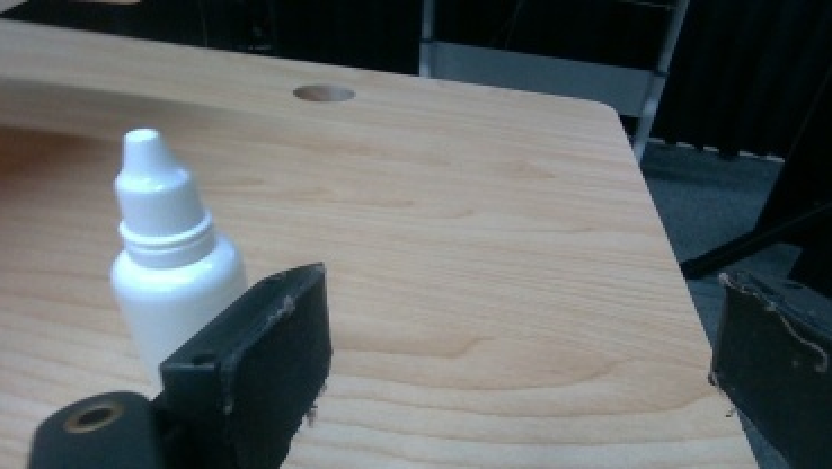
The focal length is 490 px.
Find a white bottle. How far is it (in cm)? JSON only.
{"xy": [179, 280], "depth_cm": 11.9}
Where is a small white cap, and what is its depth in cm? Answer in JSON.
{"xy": [165, 219], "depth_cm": 11.4}
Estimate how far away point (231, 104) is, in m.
0.367
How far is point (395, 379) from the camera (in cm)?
16.7
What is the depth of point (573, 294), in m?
0.218
